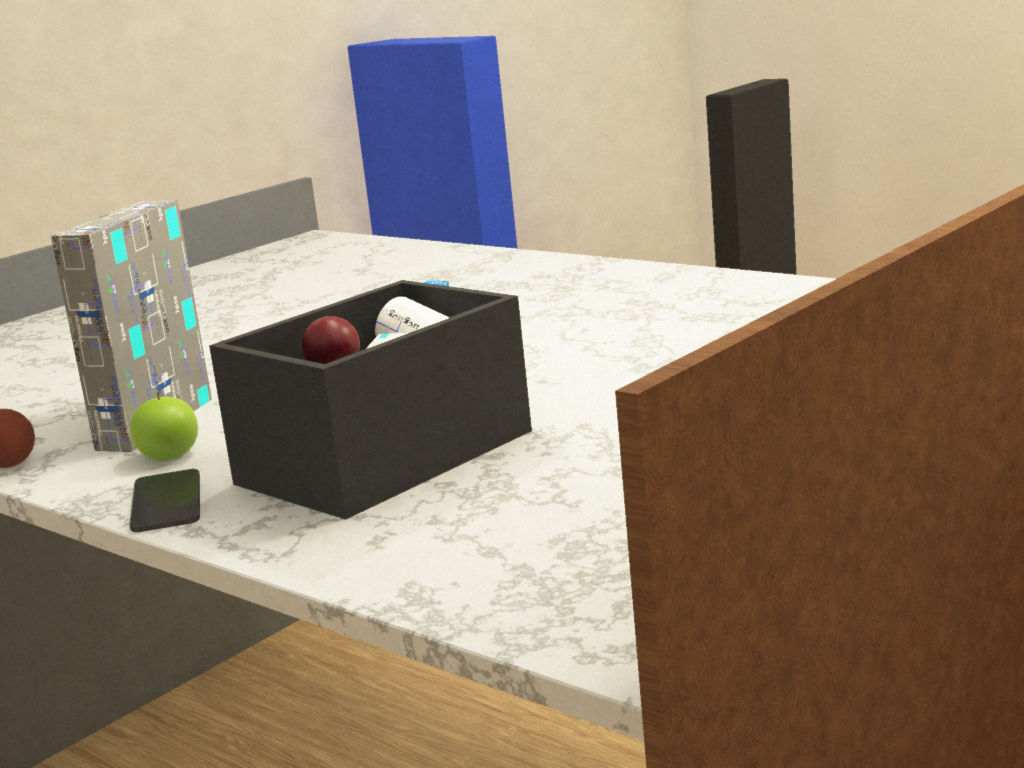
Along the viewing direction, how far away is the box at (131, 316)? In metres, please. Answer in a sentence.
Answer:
From the lens, the box at (131, 316) is about 1.83 metres away.
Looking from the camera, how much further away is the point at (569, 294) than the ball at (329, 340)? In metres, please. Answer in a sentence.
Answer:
The camera's distance to the point at (569, 294) is greater than its distance to the ball at (329, 340) by 0.70 metres.
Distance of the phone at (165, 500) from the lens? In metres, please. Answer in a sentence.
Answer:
The range from the camera to the phone at (165, 500) is 1.64 metres.
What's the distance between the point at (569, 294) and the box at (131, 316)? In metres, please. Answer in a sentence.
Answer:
distance from the point at (569, 294) to the box at (131, 316) is roughly 0.78 metres
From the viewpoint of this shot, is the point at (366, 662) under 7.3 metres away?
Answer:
Yep.
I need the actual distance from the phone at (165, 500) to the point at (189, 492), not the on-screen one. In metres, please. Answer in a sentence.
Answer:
From the phone at (165, 500) to the point at (189, 492) it is 0.03 metres.
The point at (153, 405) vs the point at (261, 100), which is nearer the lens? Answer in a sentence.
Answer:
Between the point at (153, 405) and the point at (261, 100), the one closer to the camera is the point at (153, 405).
